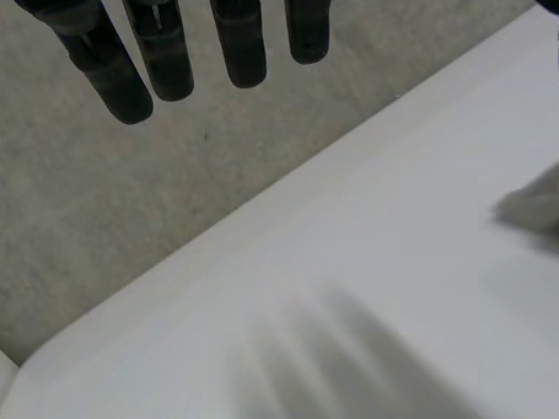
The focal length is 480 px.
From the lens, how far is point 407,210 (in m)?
0.37

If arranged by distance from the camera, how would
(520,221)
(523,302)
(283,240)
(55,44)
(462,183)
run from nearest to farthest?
(523,302), (520,221), (462,183), (283,240), (55,44)

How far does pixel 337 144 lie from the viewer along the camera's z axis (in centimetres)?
66.5

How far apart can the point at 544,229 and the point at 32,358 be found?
597 mm

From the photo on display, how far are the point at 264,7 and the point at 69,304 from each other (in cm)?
45.2

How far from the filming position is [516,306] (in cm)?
21.9

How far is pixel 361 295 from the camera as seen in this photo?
0.30 meters

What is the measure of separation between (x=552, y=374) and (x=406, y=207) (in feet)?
0.70

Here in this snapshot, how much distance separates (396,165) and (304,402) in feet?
0.94

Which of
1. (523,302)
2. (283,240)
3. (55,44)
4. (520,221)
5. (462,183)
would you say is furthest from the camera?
(55,44)

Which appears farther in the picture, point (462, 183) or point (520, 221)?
point (462, 183)

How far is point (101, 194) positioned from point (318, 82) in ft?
1.04

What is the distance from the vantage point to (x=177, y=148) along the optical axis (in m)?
0.63

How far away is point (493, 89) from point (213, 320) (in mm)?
381

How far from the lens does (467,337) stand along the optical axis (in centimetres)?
21.9

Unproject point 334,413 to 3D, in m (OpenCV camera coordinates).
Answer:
(0.027, 0.098, 0.225)

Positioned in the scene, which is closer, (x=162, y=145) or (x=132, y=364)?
(x=132, y=364)

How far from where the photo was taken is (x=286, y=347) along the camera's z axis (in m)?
0.30

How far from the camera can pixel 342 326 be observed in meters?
0.29

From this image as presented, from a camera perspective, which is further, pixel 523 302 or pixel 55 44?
pixel 55 44

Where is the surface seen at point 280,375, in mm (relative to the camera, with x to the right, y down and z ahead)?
(1, 97, 277)

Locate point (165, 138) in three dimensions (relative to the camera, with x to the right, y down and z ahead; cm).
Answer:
(-14.2, -8.9, 62.6)

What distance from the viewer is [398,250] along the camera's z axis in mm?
328
